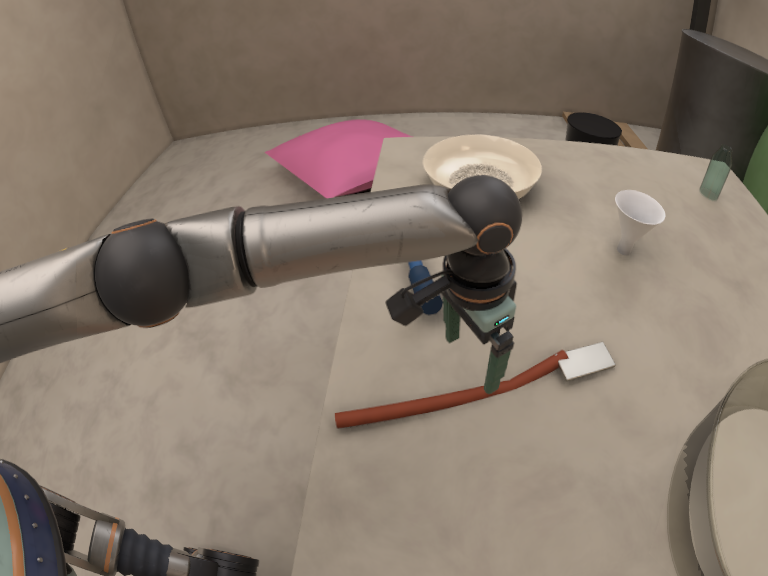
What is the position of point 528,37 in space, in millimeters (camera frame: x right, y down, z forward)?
(941, -1631, 2072)

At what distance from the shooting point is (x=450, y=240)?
29.1 centimetres

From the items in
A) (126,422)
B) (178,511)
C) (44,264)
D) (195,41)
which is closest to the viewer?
(44,264)

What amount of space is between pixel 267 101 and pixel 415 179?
2241 mm

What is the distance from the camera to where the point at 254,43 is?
7.484 ft

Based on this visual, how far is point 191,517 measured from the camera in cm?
97.5

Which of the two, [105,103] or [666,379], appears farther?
[105,103]

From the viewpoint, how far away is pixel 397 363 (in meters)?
0.613

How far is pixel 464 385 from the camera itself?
574 mm

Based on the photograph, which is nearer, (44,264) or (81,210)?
(44,264)

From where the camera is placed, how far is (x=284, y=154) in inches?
78.76

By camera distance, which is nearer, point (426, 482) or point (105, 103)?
point (426, 482)

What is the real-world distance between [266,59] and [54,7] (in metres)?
1.598

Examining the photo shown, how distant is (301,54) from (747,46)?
3.014 meters

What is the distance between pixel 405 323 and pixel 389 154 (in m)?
0.803

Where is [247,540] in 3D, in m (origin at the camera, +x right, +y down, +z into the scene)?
(-0.397, 0.735, 0.930)

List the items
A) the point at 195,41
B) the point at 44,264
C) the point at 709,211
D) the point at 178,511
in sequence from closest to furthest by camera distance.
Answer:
the point at 44,264
the point at 709,211
the point at 178,511
the point at 195,41

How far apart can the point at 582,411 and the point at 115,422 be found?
154.3 centimetres

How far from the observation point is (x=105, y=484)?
3.403 ft

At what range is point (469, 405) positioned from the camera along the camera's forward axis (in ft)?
1.807

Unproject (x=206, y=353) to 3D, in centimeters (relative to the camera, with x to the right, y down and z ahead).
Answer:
(-68.7, 25.4, 139.9)

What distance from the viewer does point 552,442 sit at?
1.619 feet

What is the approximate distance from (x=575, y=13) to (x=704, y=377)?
2449 millimetres
